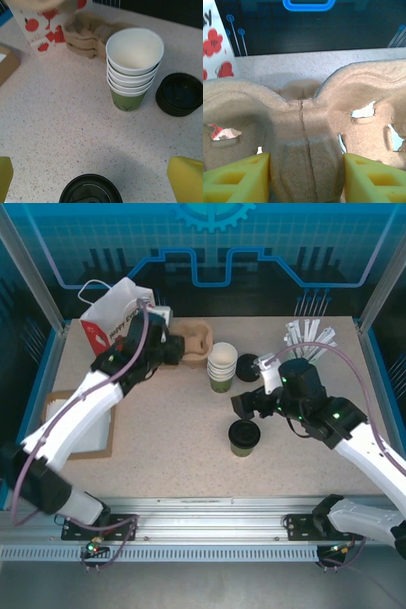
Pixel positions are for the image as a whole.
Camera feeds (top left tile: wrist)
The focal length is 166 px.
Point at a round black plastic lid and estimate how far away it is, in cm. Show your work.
Location: (90, 191)
Opposite edges: (64, 188), (116, 188)
Size in pixels = 116 - 64 = 52 px
True size ≈ 7.3 cm
Depth = focal length · true size / size in pixels = 166 · 7.3 / 52 = 23.3 cm
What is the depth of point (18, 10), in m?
0.396
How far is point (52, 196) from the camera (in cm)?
33.2
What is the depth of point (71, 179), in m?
0.342
